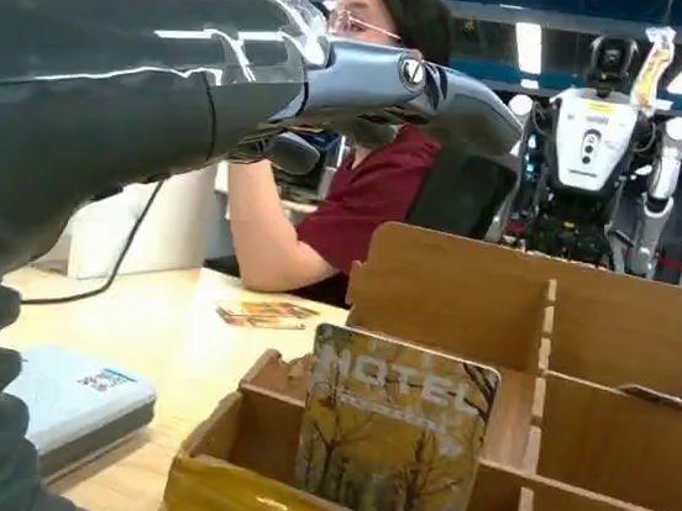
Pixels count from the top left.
1. Depth of the spot at pixel (x=655, y=359) from the viewer, in centimeters?
24.9 cm.
2. nearer the camera? the spot at pixel (x=424, y=436) or the spot at pixel (x=562, y=161)
The spot at pixel (x=424, y=436).
3. How far is the spot at pixel (x=241, y=446) from me, looking through this camera, in centimeters?
16.5 cm.
